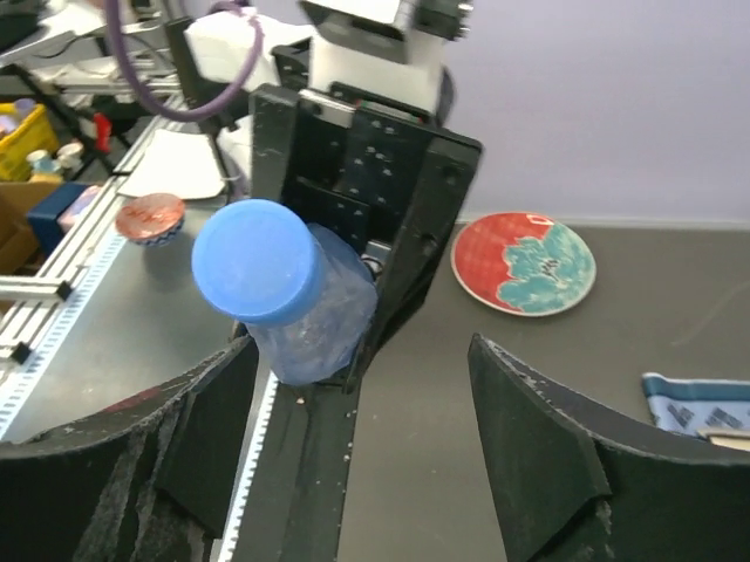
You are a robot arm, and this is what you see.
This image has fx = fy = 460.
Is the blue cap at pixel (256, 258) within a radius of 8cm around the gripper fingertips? yes
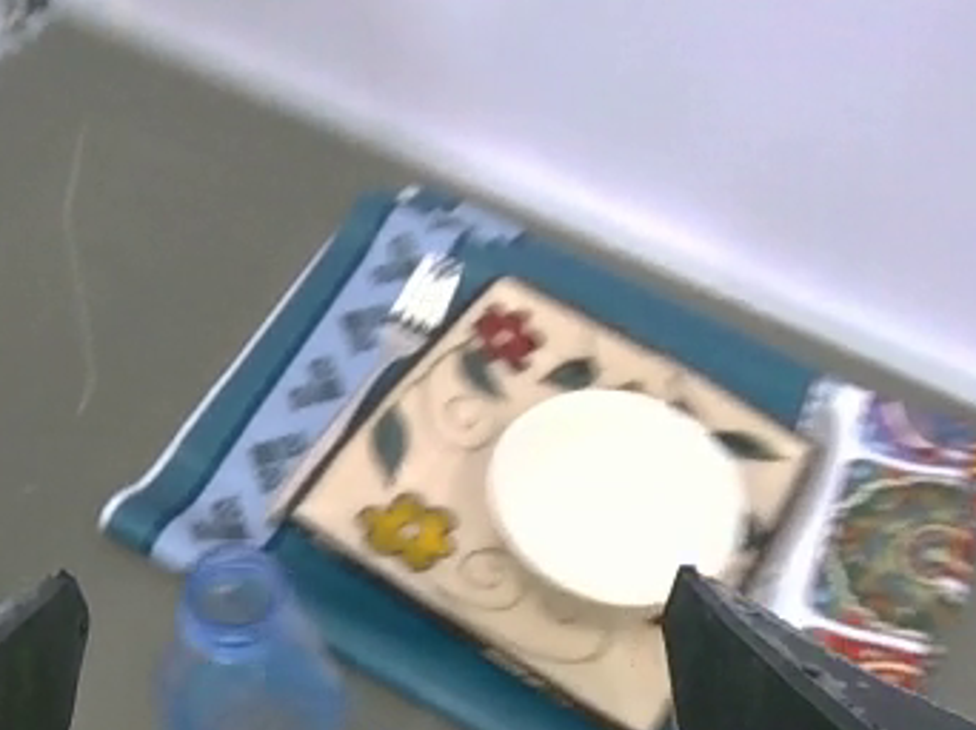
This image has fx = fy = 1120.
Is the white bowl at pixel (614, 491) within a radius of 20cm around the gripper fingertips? no
